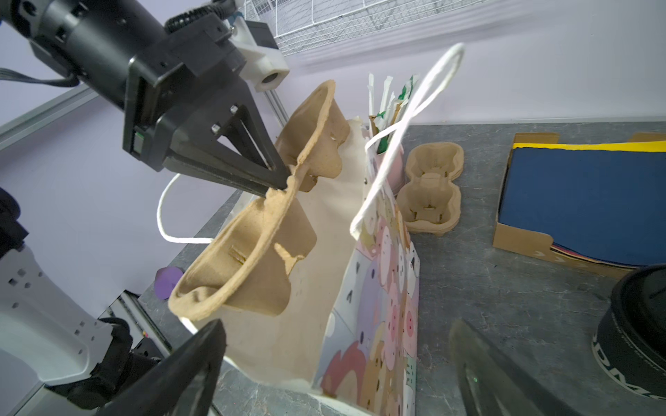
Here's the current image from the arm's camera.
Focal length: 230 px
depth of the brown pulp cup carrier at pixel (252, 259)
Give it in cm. 12.9
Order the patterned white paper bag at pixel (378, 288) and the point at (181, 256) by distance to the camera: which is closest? patterned white paper bag at pixel (378, 288)
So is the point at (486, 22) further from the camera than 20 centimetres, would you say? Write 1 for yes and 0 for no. 1
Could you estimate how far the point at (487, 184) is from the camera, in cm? 44.7
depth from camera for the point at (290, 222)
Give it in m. 0.158
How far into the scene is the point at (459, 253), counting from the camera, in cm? 38.3
